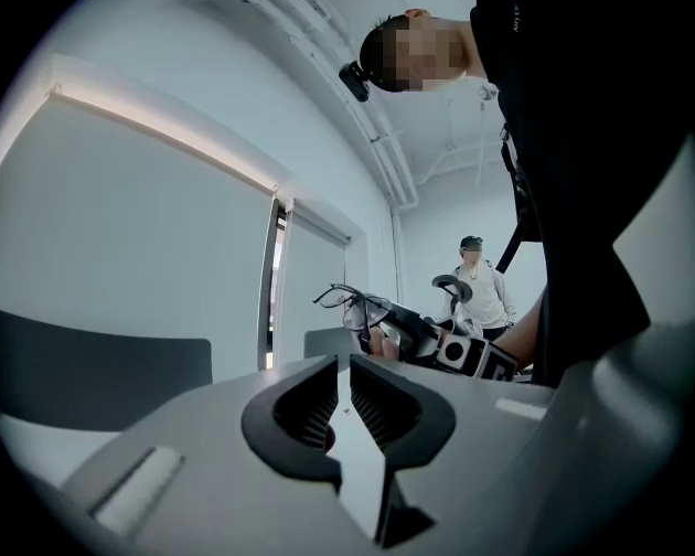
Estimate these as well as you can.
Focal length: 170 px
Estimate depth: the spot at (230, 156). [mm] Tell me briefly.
Approximately 587 mm.
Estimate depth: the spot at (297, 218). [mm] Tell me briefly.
Approximately 1049 mm.
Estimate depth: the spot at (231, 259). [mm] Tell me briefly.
Approximately 630 mm.
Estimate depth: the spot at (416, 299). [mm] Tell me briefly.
Approximately 2580 mm.
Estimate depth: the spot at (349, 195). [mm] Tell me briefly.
Approximately 1358 mm.
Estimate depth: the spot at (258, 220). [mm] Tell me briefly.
Approximately 763 mm.
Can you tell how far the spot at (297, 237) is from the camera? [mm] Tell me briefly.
Looks like 1041 mm.
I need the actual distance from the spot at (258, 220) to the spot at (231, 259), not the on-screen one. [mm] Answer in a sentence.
It's about 260 mm.
